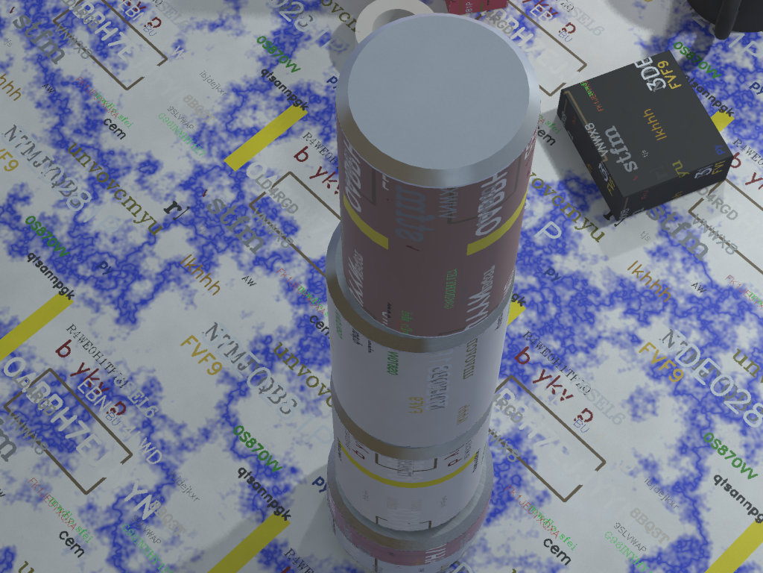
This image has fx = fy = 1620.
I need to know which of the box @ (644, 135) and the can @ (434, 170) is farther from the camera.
box
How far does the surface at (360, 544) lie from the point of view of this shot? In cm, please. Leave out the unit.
82.5
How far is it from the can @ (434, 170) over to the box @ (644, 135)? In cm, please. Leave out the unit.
47.7
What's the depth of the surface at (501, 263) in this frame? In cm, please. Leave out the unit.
57.6
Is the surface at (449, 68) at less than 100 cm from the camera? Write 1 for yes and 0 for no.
1
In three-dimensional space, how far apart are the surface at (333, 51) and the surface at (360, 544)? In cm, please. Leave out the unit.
33.9
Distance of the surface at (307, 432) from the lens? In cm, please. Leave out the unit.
90.4
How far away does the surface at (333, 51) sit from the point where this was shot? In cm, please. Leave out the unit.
101.7
